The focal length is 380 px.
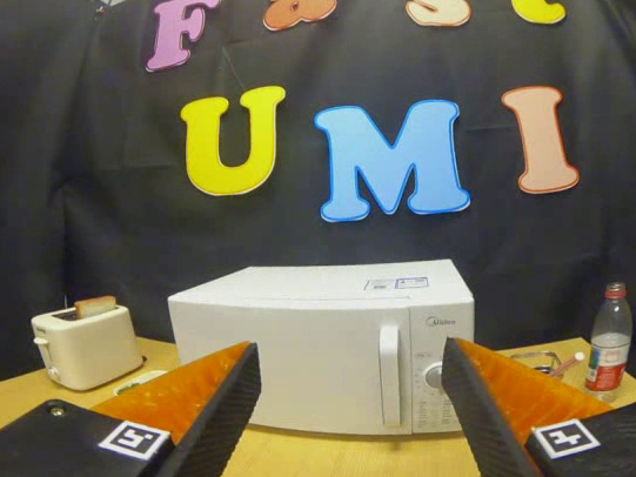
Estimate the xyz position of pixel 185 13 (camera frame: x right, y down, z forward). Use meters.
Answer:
(-0.465, -0.820, 1.002)

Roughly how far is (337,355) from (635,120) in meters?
0.894

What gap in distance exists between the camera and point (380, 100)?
85.4 centimetres

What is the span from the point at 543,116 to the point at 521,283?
0.455 m

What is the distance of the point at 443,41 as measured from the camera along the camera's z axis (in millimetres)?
817

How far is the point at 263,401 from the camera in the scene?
0.478 metres

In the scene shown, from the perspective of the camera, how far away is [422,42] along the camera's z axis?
32.67 inches

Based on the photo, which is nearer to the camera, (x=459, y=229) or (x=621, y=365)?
(x=621, y=365)

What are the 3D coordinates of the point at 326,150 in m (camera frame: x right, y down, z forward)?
(0.017, -0.236, 0.886)

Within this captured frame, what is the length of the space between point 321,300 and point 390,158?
0.513m

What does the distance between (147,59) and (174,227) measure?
0.638m

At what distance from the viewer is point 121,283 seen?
997 millimetres

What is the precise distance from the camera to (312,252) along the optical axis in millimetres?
895

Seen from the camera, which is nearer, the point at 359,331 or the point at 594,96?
the point at 359,331

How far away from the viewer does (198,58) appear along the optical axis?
3.240 feet

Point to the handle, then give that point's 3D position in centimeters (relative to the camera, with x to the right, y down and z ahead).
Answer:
[392, 374], at (7.8, 17.6, 40.1)

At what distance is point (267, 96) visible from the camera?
0.926 m

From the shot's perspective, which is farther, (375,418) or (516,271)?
(516,271)
